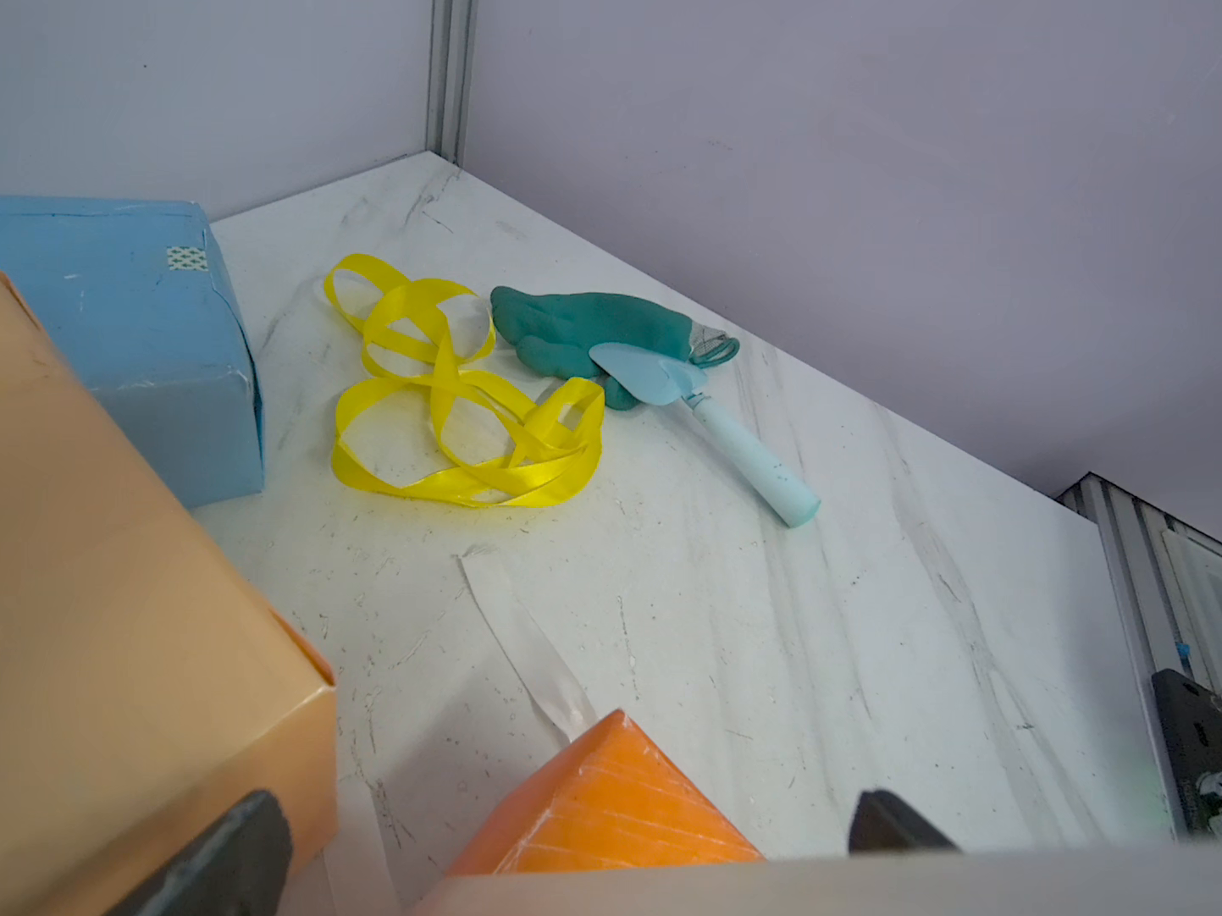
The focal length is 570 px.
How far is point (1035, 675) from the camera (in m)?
0.36
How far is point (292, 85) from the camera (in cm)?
46.2
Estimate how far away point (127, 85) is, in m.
0.36
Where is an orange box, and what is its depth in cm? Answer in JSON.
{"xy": [610, 809], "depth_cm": 16.5}
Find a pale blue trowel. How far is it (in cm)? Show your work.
Pixel: (660, 378)
Edge pixels: (621, 344), (817, 509)
Size in pixels = √((817 - 621)² + (509 - 344)²) = 256 px
Actual size ≈ 18.1 cm
Depth = focal length · actual size / size in pixels = 570 · 18.1 / 256 = 40.3 cm
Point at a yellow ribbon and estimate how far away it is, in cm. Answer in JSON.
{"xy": [548, 467], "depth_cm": 32.9}
